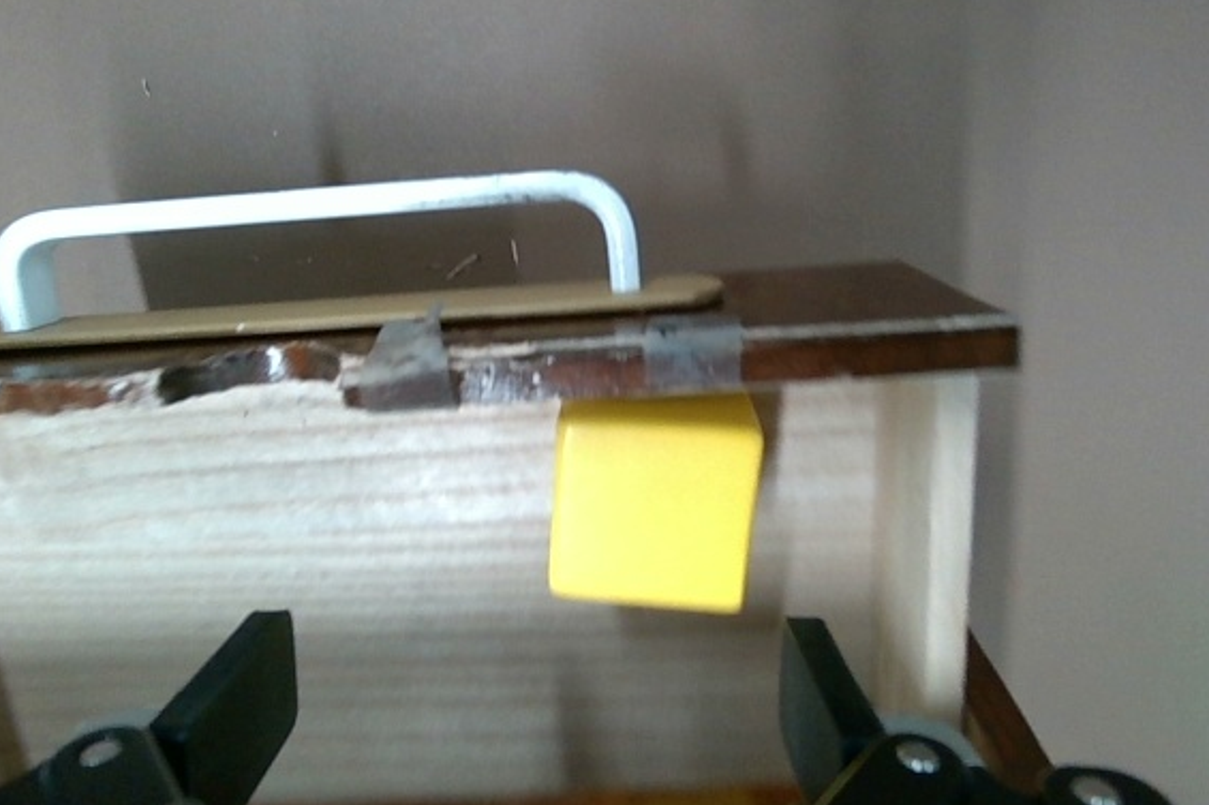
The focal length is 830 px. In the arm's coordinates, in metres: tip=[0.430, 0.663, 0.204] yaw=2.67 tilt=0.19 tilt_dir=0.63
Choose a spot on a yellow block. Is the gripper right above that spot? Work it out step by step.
Yellow block: pixel (653, 504)
Where the gripper would land: (568, 532)
Gap right in the image ≈ 0.021 m
Gap up in the image ≈ 0.008 m
Image right, in the arm's axes = (cos(yaw), sin(yaw)) = (cos(2.67), sin(2.67)) = (-0.891, 0.454)
Image up, in the arm's axes = (-sin(yaw), cos(yaw)) = (-0.454, -0.891)
Move = gap right × image right + gap up × image up = 0.021 × (-0.891, 0.454) + 0.008 × (-0.454, -0.891) = (-0.022, 0.002) m
New position = tip + move = (0.430, 0.663) + (-0.022, 0.002) = (0.408, 0.665) m
Length of the move = √((-0.022)² + 0.002²) = 0.022 m
Lined up (within 0.02 m)? 0.022 ≥ 0.02, so no
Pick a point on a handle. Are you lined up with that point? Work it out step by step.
Handle: pixel (319, 208)
Where the gripper would land: (568, 532)
Gap right in the image ≈ -0.063 m
Gap up in the image ≈ 0.077 m
Image right, in the arm's axes = (cos(yaw), sin(yaw)) = (cos(2.67), sin(2.67)) = (-0.891, 0.454)
Image up, in the arm's axes = (-sin(yaw), cos(yaw)) = (-0.454, -0.891)
Move = gap right × image right + gap up × image up = -0.063 × (-0.891, 0.454) + 0.077 × (-0.454, -0.891) = (0.021, -0.097) m
New position = tip + move = (0.430, 0.663) + (0.021, -0.097) = (0.451, 0.566) m
Length of the move = √(0.021² + (-0.097)²) = 0.099 m
Lined up (within 0.02 m)? 0.099 ≥ 0.02, so no
